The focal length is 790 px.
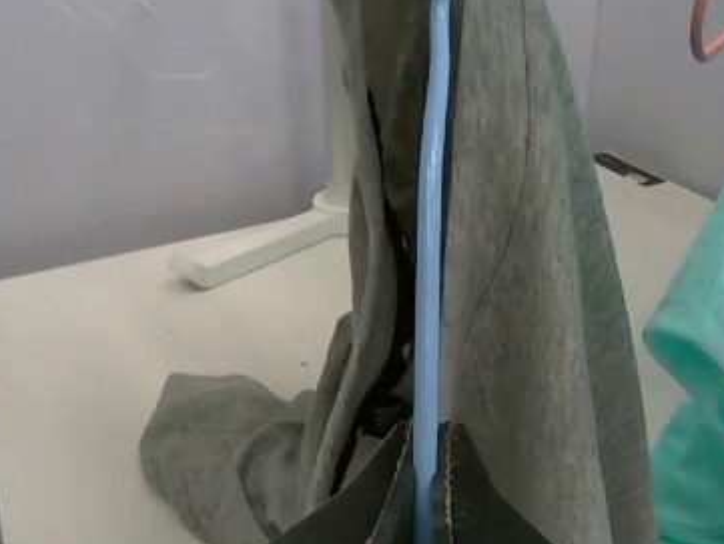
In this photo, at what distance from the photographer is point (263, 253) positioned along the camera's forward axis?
0.72 metres

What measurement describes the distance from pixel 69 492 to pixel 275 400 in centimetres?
13.1

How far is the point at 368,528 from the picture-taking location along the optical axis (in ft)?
0.30

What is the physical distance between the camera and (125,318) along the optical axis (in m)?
0.66

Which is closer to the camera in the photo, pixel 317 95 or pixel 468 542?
pixel 468 542

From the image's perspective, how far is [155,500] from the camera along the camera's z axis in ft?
1.52

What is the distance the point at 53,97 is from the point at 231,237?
0.613 ft

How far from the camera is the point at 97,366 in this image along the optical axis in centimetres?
59.4

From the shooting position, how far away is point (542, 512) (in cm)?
15.8

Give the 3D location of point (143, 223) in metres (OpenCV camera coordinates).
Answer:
(-0.206, -0.044, 0.792)

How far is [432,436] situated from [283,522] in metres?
0.28

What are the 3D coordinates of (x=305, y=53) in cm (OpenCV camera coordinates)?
(-5.1, -20.7, 79.0)

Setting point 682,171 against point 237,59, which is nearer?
point 237,59

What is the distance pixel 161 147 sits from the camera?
2.526 ft

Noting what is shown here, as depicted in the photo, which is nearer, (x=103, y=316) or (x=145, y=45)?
(x=103, y=316)

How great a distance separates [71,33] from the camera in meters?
0.70

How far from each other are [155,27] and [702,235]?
634 millimetres

